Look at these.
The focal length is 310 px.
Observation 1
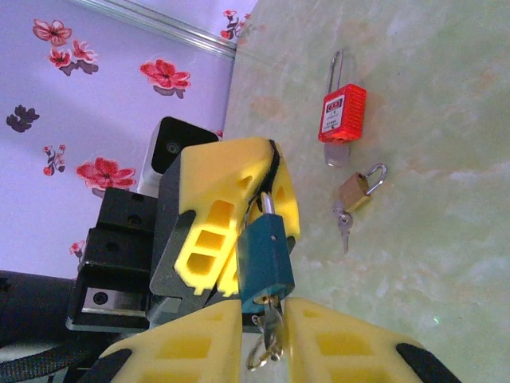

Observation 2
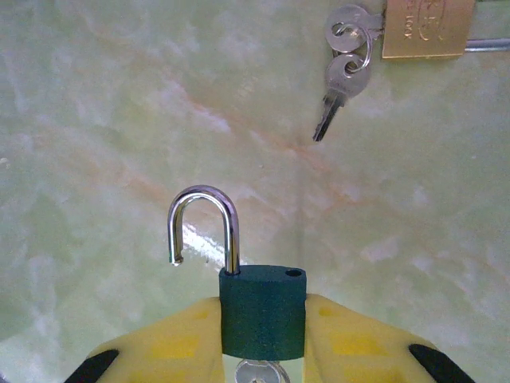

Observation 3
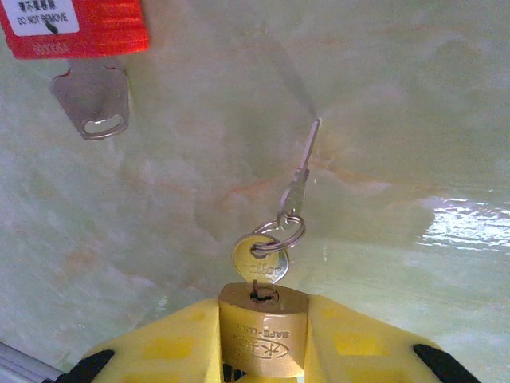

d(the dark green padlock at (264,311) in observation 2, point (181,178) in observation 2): 73 millimeters
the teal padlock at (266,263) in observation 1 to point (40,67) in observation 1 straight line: 762 millimeters
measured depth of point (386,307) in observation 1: 216 millimeters
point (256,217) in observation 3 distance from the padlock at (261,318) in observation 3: 43 millimeters
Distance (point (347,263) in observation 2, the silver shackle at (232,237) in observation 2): 56 millimeters
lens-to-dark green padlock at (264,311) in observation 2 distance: 82 millimeters
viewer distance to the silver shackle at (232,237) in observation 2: 86 millimeters
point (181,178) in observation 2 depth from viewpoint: 135 millimeters
